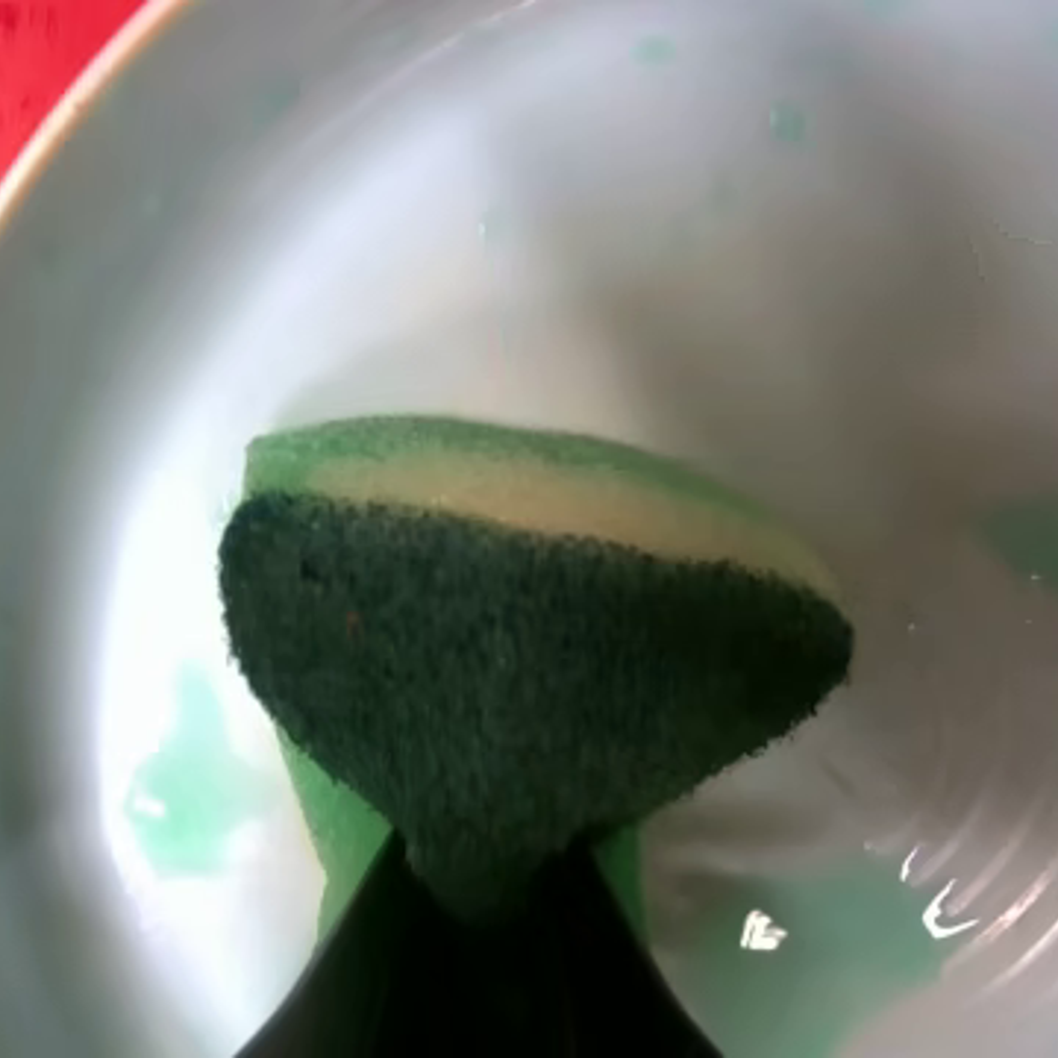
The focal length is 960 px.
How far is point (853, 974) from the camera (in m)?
0.105
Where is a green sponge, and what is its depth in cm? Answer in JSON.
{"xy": [536, 630], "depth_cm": 7.8}
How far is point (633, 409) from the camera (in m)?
0.089
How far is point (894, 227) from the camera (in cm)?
8.7
